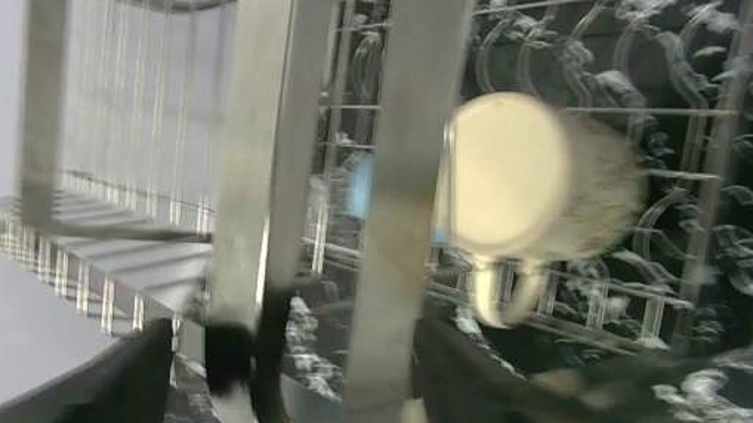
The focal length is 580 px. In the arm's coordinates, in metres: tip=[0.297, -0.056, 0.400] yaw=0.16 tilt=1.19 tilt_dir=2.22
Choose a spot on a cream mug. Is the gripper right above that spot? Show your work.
Cream mug: pixel (539, 182)
Going straight down, the gripper lands at: (293, 330)
Error right in the image ~ -0.045 m, after correcting for the viewing angle (in raw pixels, the point is right of the landing spot)
Error up in the image ~ 0.077 m
Image right, in the arm's axes = (cos(yaw), sin(yaw)) = (cos(0.16), sin(0.16)) = (0.987, 0.159)
Image up, in the arm's axes = (-sin(yaw), cos(yaw)) = (-0.159, 0.987)
Move = error right * image right + error up * image up = -0.045 * (0.987, 0.159) + 0.077 * (-0.159, 0.987) = (-0.057, 0.069) m
New position = tip + move = (0.297, -0.056) + (-0.057, 0.069) = (0.240, 0.013) m
Length of the move = sqrt((-0.057)**2 + 0.069**2) = 0.089 m
Lined up (within 0.02 m)? 0.089 >= 0.02, so no
